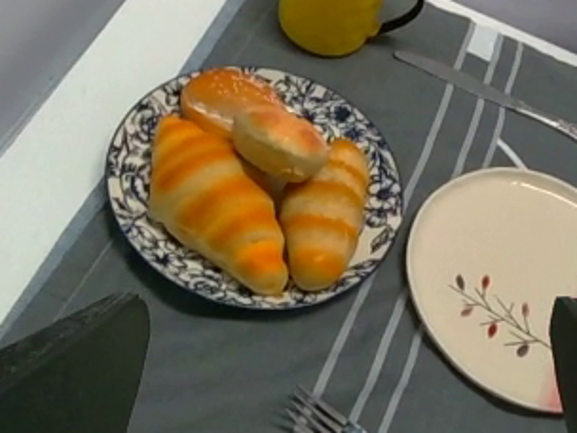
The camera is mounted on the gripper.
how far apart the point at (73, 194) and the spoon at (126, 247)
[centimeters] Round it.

No spoon in view, so I can't say.

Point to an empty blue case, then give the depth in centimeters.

I don't see any empty blue case in this image.

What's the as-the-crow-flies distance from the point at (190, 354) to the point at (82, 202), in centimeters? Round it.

Around 14 cm.

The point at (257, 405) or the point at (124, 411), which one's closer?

The point at (124, 411).

